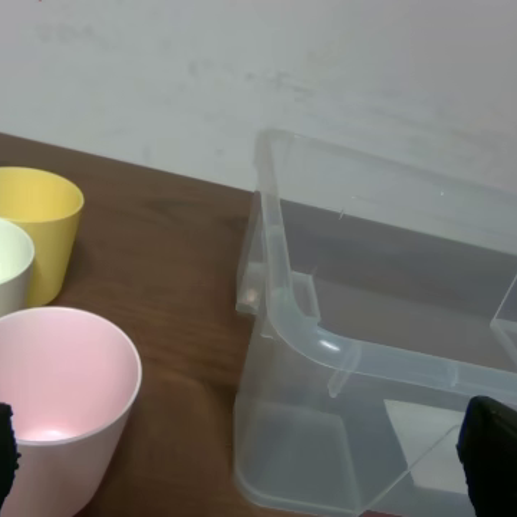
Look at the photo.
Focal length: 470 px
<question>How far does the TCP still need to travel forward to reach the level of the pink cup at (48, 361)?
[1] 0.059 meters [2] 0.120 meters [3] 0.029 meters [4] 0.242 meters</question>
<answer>2</answer>
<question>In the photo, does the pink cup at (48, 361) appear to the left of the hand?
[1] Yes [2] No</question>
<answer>1</answer>
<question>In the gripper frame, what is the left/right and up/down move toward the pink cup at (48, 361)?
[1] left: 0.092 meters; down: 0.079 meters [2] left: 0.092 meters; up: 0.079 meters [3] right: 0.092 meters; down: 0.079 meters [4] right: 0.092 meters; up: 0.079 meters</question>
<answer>1</answer>
